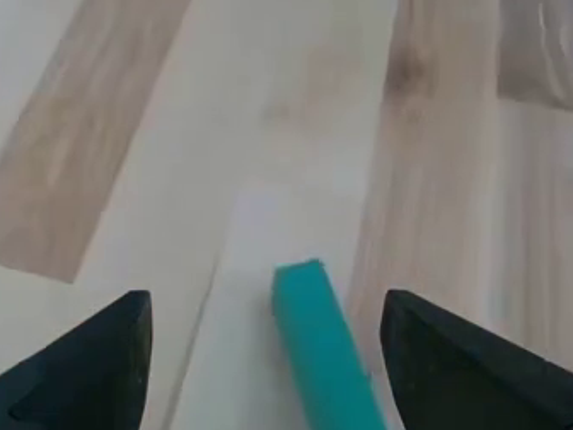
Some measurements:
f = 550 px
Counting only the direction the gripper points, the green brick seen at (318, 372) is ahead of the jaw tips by 0.025 m.
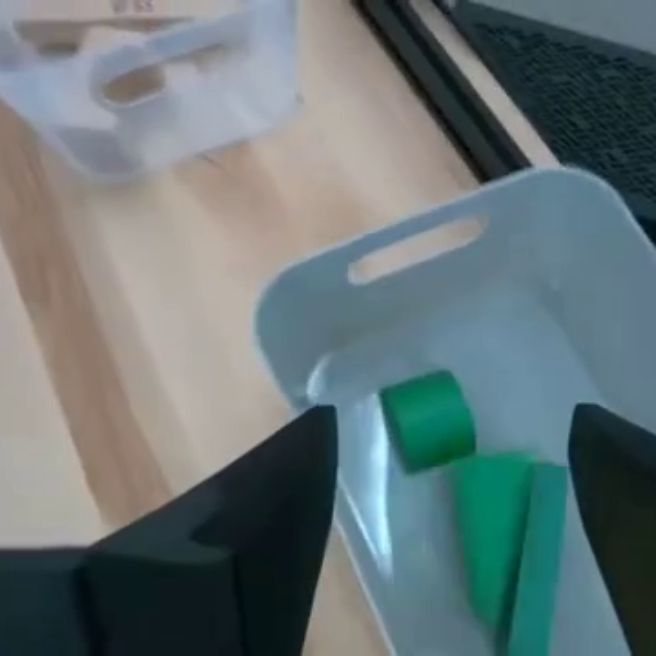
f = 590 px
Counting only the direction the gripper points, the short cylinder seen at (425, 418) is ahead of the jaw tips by 0.107 m.
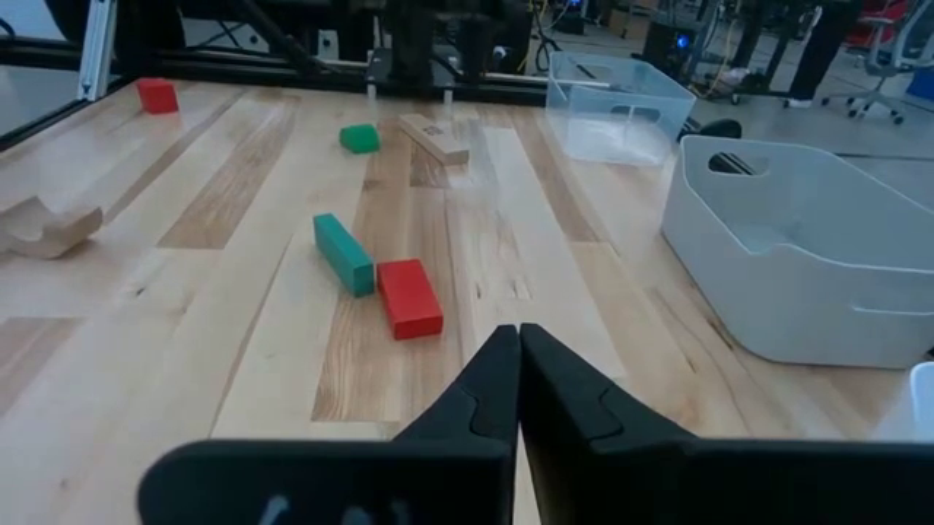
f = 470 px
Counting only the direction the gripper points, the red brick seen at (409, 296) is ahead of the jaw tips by 0.174 m.
